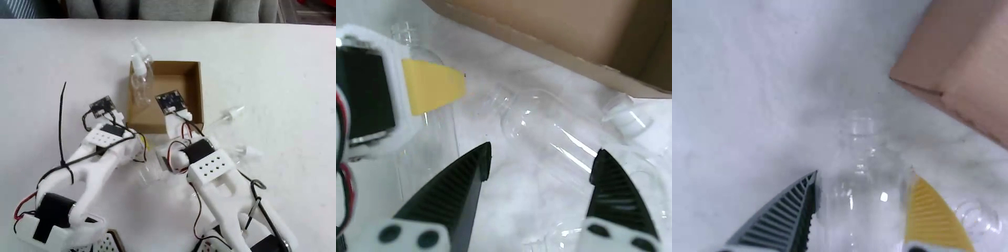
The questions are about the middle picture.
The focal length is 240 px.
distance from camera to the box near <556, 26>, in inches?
Somewhere near 7.2in.
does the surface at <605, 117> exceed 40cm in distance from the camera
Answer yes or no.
no
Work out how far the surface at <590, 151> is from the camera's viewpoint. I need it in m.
Looks like 0.188m.
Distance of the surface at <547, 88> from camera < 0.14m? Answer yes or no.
no
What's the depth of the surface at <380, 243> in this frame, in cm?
It's 6.8cm away.
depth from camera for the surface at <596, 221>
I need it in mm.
Maybe 80mm.
